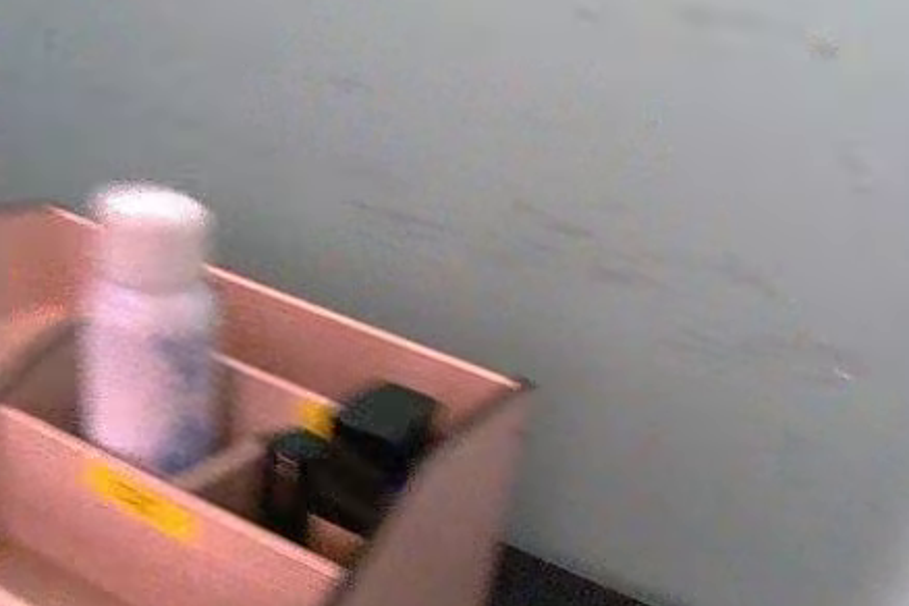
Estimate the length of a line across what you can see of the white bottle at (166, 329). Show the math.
Actual size ≈ 4.4 cm
Edge pixels: (84, 329), (216, 329)
Size in the image = 216 − 84 = 132 px
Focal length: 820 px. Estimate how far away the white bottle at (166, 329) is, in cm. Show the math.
Depth = focal length × actual size ÷ size in the image = 820 × 4.4 ÷ 132 = 27.3 cm
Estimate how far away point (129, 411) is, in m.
0.290
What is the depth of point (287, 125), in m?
0.458
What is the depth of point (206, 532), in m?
0.275
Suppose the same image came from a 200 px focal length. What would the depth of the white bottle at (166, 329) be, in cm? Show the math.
Depth = focal length × actual size ÷ size in the image = 200 × 4.4 ÷ 132 = 6.7 cm
